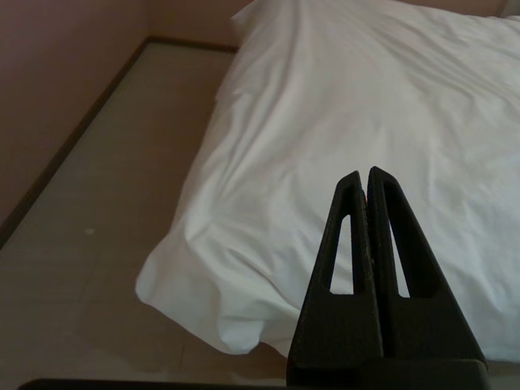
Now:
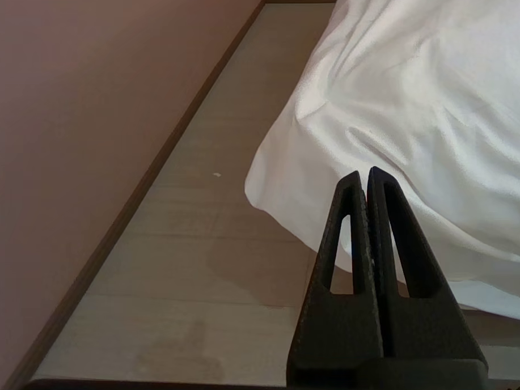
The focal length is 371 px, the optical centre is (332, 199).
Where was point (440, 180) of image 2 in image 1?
[296, 284]
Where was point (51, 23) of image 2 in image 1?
out of view
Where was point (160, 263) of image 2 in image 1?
[16, 335]
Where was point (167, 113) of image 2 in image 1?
[29, 163]
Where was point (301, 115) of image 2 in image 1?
[189, 237]
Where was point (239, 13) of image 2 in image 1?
[118, 54]
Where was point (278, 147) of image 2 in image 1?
[168, 258]
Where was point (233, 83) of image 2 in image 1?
[110, 129]
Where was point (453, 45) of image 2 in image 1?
[308, 176]
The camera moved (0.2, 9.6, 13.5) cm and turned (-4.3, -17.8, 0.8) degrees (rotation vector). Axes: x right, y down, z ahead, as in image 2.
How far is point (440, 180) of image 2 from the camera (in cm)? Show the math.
In image 1: (296, 284)
Lens distortion: small
Corrected for the turn = (296, 284) rotated by (4.3, 17.8, -0.8) degrees = (413, 256)
Shift in y = 256 − 180 = 76 px
Pixels from centre = 256 − 199 = 57 px
Depth = (focal length × move down − pixels from centre × move ahead) / shift = (371 × 9.6 − 57 × 13.5) / 76 = (3561.6 − 769.5) / 76 = 2792.1 / 76 = 36.7 cm
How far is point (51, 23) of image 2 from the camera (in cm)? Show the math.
In image 1: out of view, so can't triangulate
Estimated depth ≈ 82.6 cm
